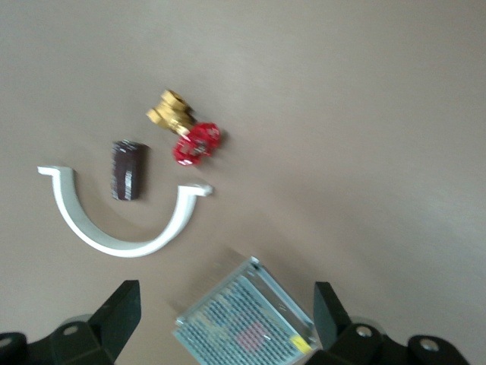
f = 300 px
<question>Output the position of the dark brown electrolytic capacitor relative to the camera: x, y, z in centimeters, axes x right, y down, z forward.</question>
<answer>-12.2, -3.3, 30.8</answer>
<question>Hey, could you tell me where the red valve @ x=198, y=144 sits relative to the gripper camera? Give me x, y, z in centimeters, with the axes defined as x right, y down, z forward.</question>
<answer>-4.4, -3.9, 27.6</answer>
